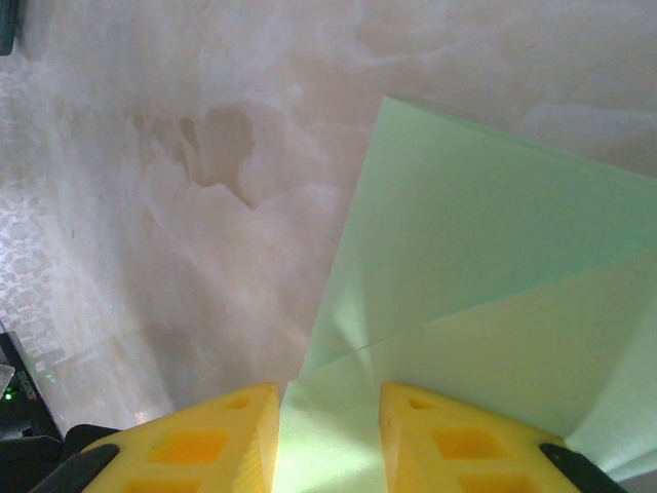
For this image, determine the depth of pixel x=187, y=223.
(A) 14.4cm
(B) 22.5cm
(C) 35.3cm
(A) 14.4cm
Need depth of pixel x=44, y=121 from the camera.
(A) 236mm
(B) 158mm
(A) 236mm
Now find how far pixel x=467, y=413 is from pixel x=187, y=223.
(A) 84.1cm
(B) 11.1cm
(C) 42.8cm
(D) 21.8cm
(B) 11.1cm
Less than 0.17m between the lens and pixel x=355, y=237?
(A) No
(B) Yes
(B) Yes
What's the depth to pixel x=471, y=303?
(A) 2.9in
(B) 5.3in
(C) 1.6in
(A) 2.9in
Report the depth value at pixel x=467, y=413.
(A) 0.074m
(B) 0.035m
(A) 0.074m
